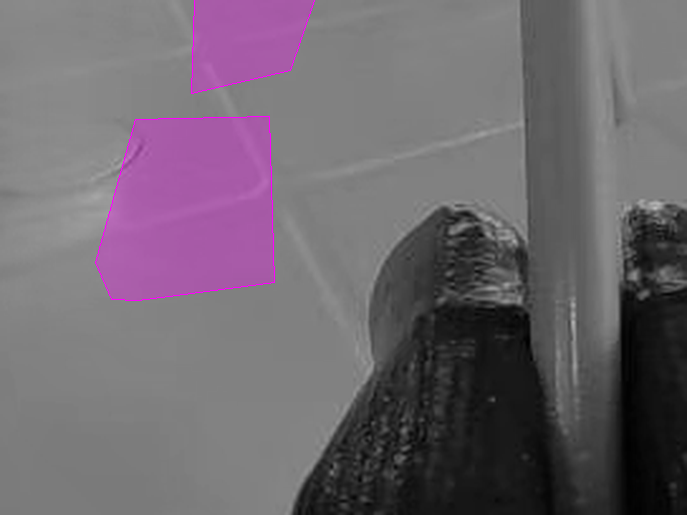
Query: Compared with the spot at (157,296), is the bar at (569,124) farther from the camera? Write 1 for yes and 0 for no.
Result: 0
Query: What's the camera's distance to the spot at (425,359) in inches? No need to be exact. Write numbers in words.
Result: Three inches
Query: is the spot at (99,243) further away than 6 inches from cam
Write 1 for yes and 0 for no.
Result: 1
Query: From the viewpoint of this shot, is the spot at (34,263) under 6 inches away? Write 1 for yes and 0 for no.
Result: 0
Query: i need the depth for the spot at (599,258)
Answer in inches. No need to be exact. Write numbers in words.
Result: Three inches
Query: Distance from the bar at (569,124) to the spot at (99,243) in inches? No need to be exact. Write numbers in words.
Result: Ten inches
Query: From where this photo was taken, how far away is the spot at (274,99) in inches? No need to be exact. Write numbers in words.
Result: Sixteen inches
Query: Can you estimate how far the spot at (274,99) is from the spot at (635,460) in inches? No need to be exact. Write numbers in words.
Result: Fourteen inches
